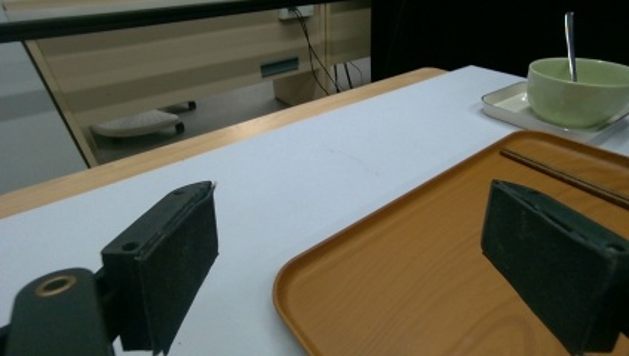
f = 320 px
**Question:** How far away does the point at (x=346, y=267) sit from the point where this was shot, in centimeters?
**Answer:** 23.9

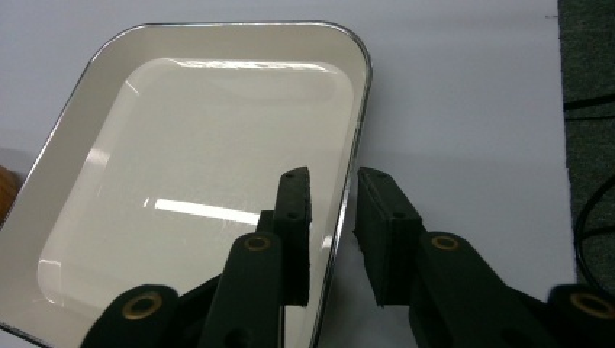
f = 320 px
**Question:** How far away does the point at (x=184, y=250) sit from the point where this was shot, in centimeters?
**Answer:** 13.3

